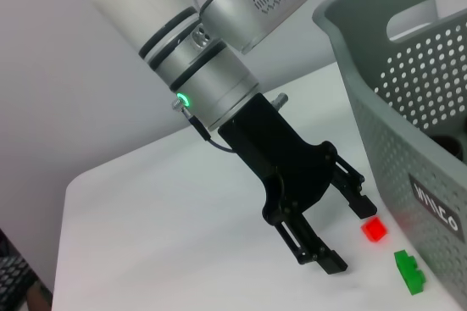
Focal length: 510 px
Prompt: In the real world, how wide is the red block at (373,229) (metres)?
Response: Approx. 0.02 metres.

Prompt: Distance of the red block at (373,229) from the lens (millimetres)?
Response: Approx. 447 millimetres.

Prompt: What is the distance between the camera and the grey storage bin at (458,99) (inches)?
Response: Approx. 20 inches.

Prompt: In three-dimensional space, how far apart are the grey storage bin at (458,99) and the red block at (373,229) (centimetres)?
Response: Approx. 15 centimetres.

